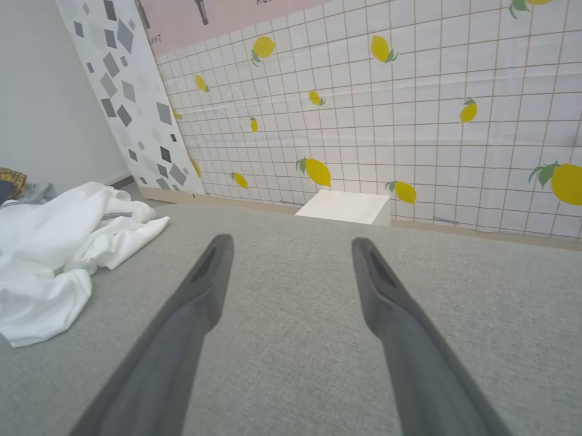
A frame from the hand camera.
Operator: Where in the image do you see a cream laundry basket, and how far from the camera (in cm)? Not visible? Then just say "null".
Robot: null
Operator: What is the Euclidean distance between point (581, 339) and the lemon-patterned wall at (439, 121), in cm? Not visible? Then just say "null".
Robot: Approximately 58.9 centimeters
